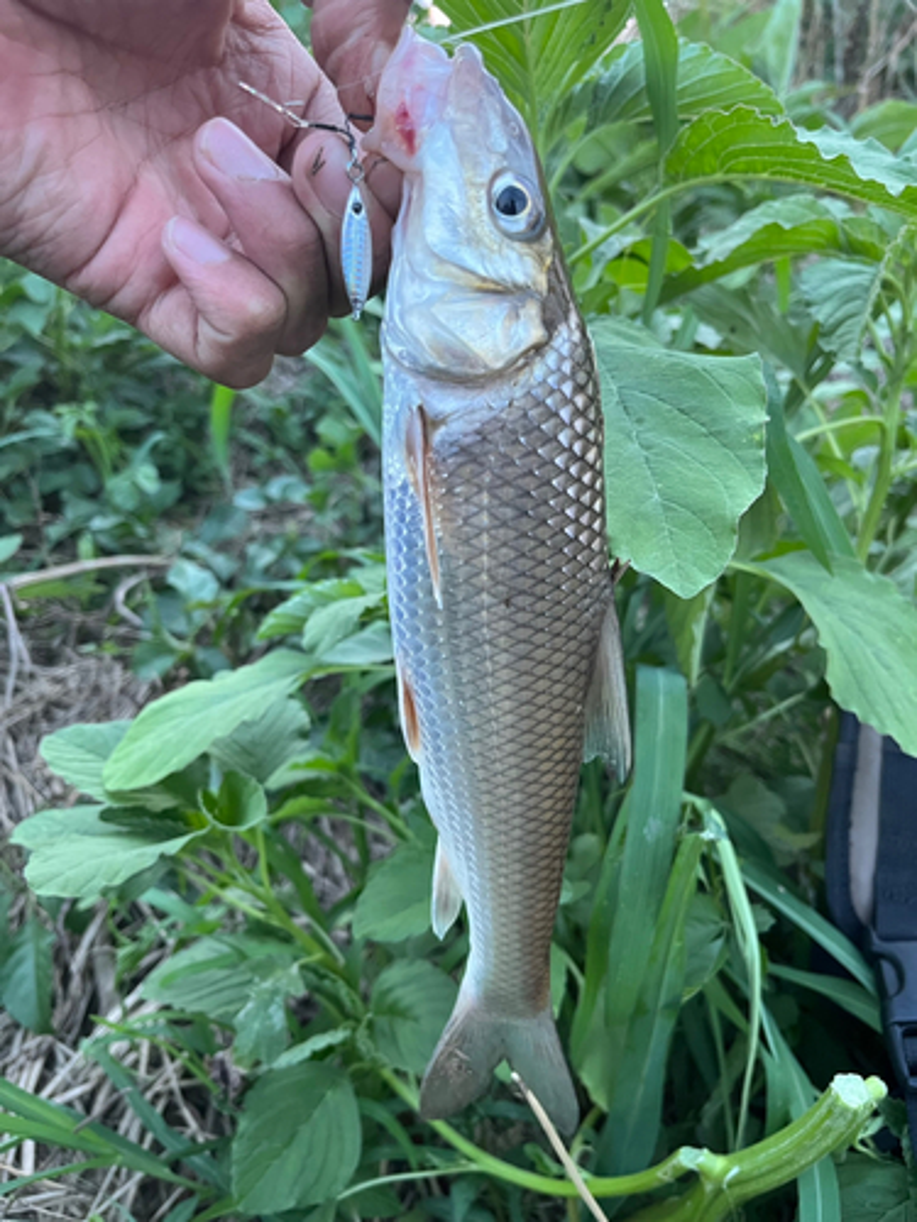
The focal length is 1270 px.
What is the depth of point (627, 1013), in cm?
39.4
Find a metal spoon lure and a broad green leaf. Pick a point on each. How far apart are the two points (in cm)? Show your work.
Metal spoon lure: at (353, 211), depth ≈ 31.4 cm
Broad green leaf: at (678, 458), depth ≈ 34.1 cm
Offset across the image ≈ 10.3 cm
Depth offset = 34.1 − 31.4 = 2.7 cm
Total distance = √(offset across the image² + depth offset²) = √(10.3² + 2.7²) = 10.6 cm
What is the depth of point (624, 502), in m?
0.335
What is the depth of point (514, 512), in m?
0.325
